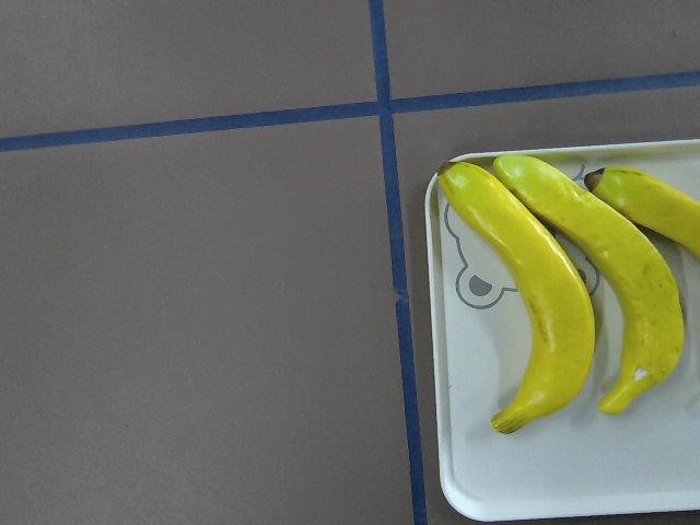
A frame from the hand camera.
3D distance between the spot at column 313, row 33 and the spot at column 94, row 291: 246 mm
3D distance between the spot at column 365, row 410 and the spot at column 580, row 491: 169 mm
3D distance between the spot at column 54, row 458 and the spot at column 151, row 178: 227 mm
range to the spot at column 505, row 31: 354 mm
